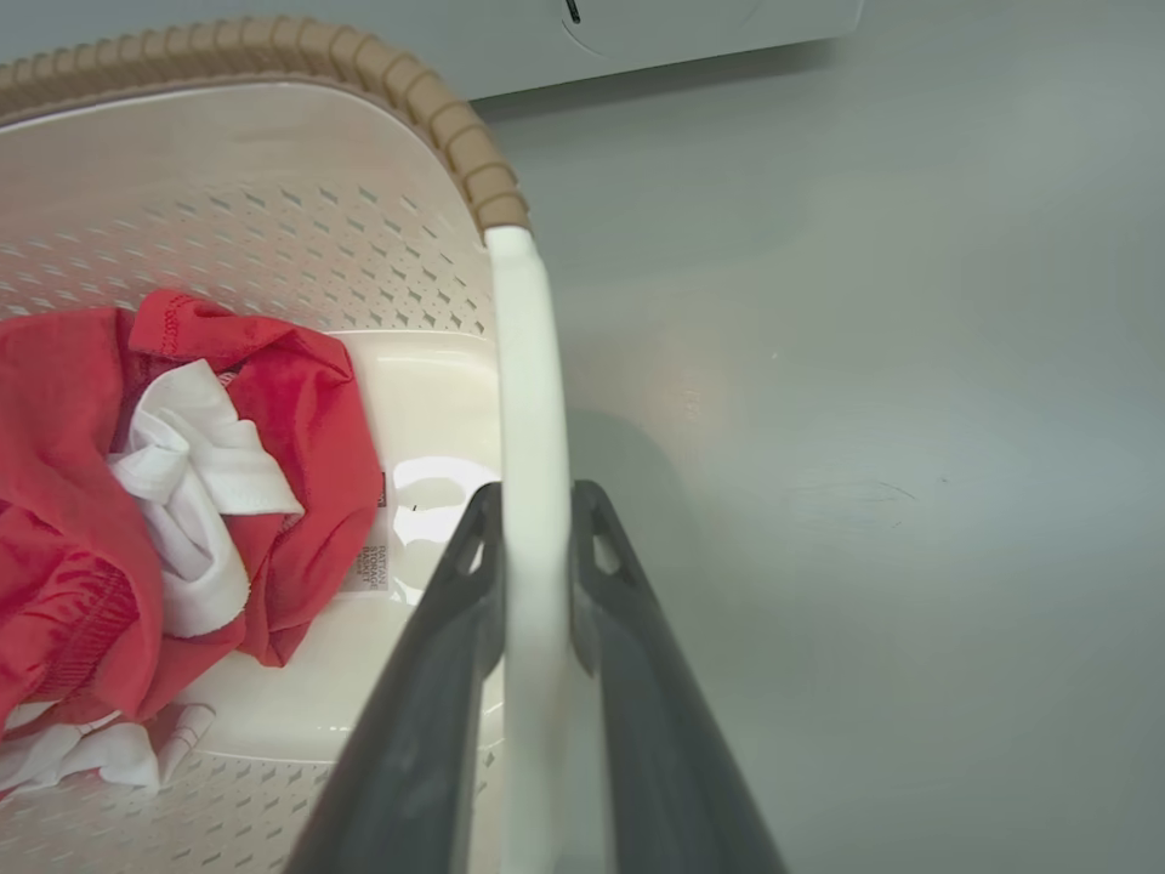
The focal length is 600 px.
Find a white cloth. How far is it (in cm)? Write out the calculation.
Pixel: (198, 471)
Opposite edges: (169, 371), (244, 603)
Size in the image = √((244 − 169)² + (603 − 371)²) = 244 px
Physical size ≈ 8.4 cm
Depth = focal length × physical size / size in the image = 600 × 8.4 / 244 = 20.7 cm
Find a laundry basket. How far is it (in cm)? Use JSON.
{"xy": [246, 162], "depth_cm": 17.3}
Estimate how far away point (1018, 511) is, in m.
0.31
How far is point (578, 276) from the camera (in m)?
0.38
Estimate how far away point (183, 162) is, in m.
0.17
